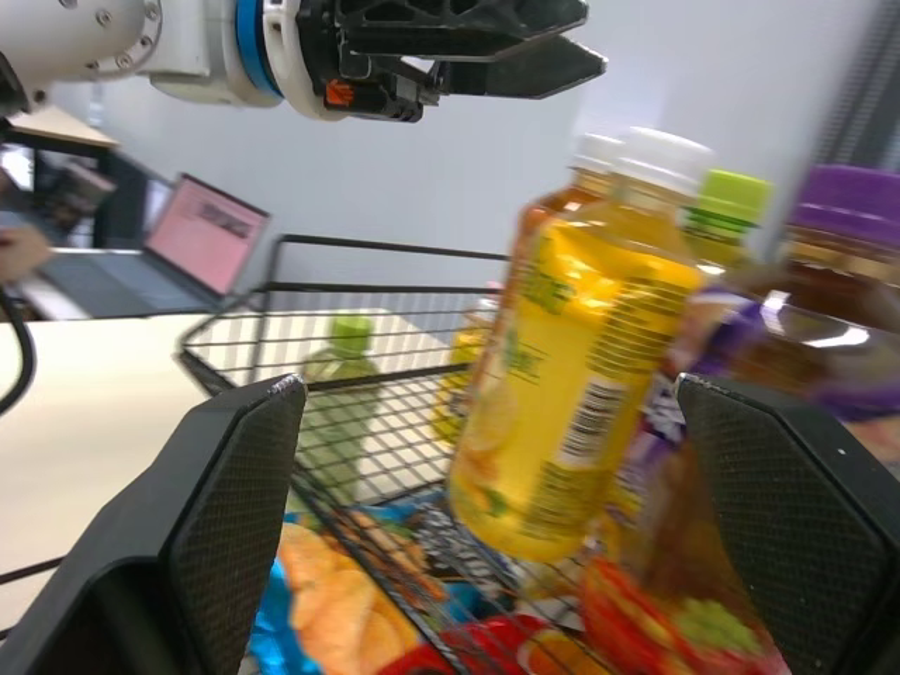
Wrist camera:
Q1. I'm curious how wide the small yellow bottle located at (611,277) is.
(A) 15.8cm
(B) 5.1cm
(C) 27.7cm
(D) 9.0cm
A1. (B)

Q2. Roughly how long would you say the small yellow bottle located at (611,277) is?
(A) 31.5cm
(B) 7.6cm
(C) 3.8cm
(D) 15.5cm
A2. (D)

